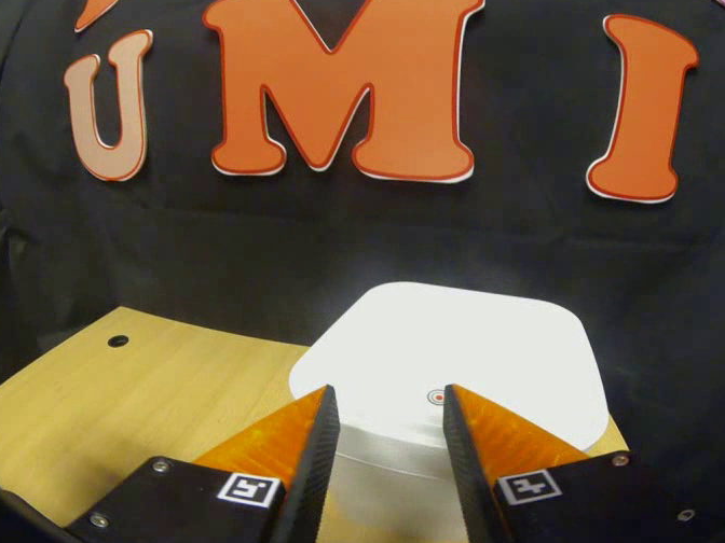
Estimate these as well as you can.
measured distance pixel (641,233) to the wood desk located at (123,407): 829 millimeters.
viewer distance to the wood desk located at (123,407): 412 millimeters.
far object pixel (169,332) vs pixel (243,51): Pixel (169,332).
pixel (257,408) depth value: 465 millimeters.
